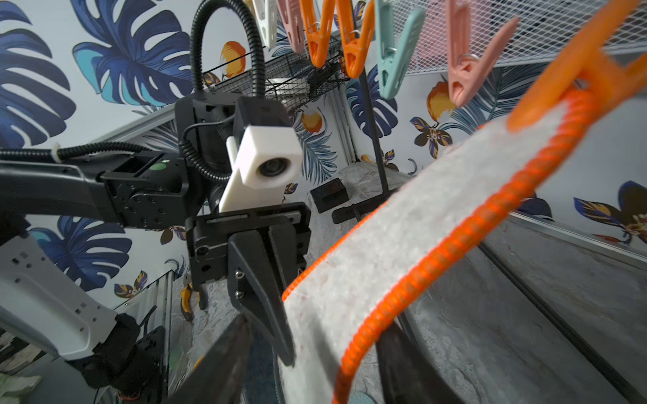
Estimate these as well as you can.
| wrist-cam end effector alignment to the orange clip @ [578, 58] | 3 inches to the right / 4 inches up. |
